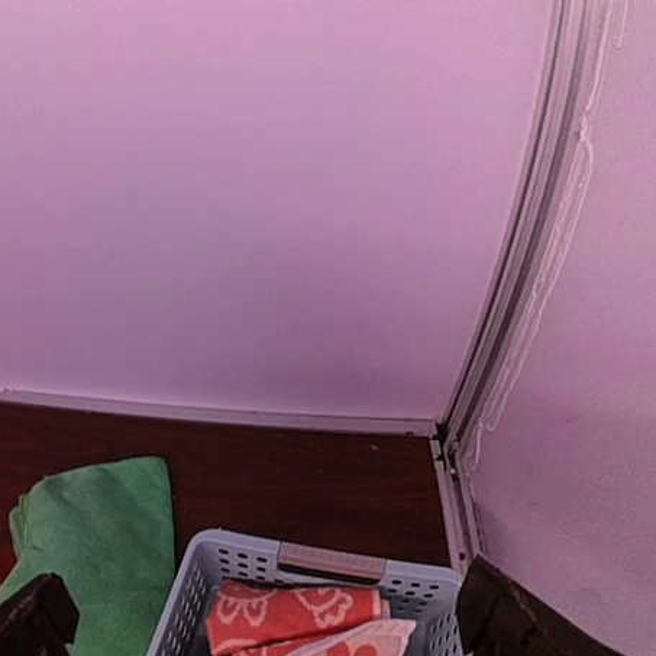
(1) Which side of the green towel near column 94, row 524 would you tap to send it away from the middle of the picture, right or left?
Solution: right
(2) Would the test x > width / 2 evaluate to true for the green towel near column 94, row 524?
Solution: no
